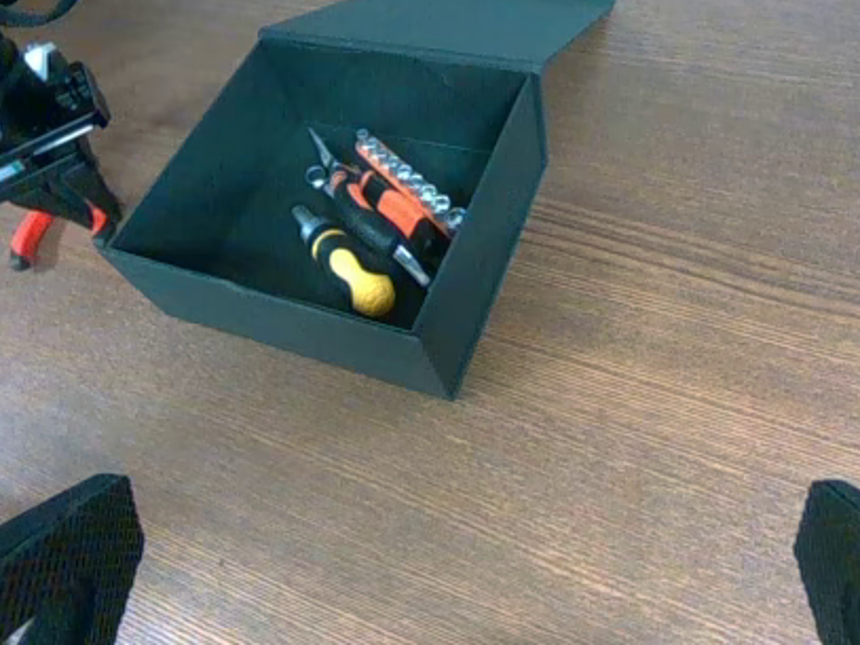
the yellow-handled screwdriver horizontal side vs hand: left
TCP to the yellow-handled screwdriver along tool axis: 0.285m
